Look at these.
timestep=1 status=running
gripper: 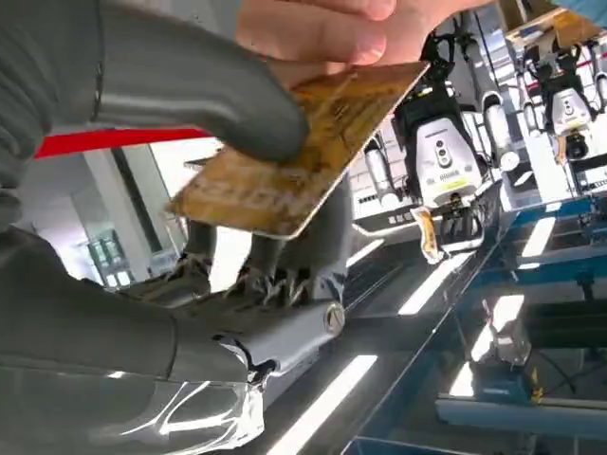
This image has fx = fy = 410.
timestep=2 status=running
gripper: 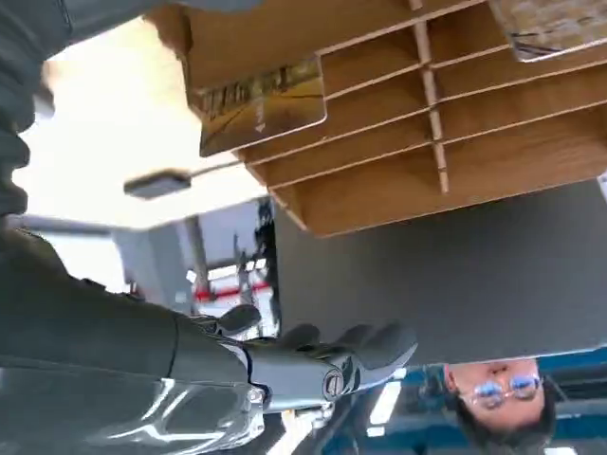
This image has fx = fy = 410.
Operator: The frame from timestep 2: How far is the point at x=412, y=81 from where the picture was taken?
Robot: Somewhere near 0.21 meters.
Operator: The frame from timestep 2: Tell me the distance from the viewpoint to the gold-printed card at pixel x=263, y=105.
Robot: I'd say 0.17 meters.
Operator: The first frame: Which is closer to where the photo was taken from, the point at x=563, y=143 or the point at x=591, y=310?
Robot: The point at x=591, y=310 is nearer the lens.
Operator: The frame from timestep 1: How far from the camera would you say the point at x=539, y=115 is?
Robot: Roughly 3.76 meters.
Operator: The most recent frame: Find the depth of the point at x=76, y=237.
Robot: Its depth is about 3.77 meters.
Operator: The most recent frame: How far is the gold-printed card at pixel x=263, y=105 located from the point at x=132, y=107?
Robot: Somewhere around 0.22 meters.
